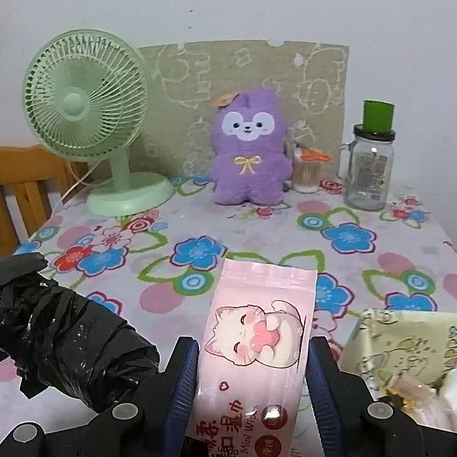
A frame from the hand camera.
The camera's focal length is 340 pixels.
Operator: If both were the same real size, which would look bigger in the photo: the green desk fan or the pink wipes pack?
Robot: The pink wipes pack
Operator: If the camera were pointing due north, would the pink wipes pack be west or east of the green desk fan?
Robot: East
Operator: Working up from the photo's lower edge, would the green desk fan be met sooner than the pink wipes pack?
Robot: No
Operator: Someone ordered these by distance from the lens, farthest first: the purple plush toy, then the pink wipes pack. Is that wrong or correct?
Robot: Correct
Operator: If a push sent the green desk fan sliding toward the pink wipes pack, which direction would it head from the camera's viewpoint, right or left?
Robot: Right
Operator: In top-left-origin pixel coordinates, would checking whether the y of the pink wipes pack exceeds the y of the green desk fan return true?
Robot: Yes
